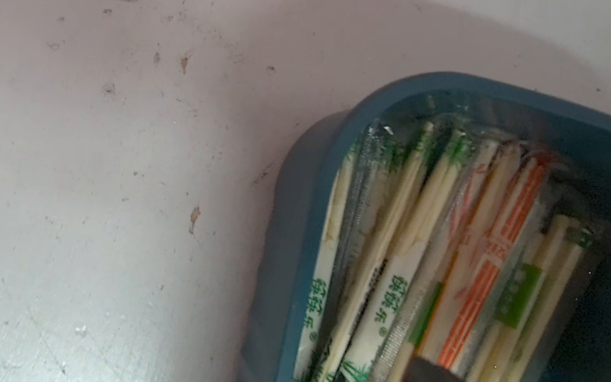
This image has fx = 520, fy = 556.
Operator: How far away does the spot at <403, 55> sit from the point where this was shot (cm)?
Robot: Approximately 25.9 cm.
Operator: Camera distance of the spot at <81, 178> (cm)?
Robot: Approximately 20.0 cm.
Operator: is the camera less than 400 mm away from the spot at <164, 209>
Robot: Yep.
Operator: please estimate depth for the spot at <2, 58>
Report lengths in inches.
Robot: Approximately 7.2 in.
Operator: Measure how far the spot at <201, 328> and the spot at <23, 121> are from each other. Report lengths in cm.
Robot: Approximately 11.1 cm.
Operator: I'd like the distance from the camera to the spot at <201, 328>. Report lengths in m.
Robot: Approximately 0.228 m.
